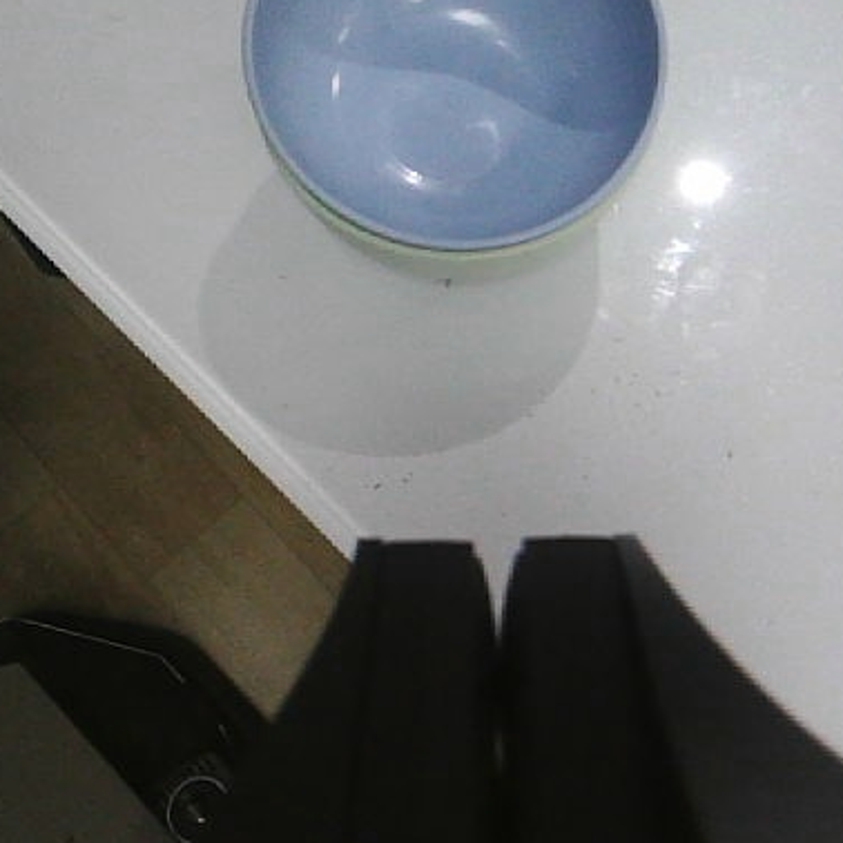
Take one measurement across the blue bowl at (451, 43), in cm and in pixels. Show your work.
Real span ≈ 13.5 cm
Edges: (244, 53), (659, 53)
Span in the image = 659 - 244 = 415 px
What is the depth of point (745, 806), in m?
0.074
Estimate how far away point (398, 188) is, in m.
0.402
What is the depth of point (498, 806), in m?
0.083
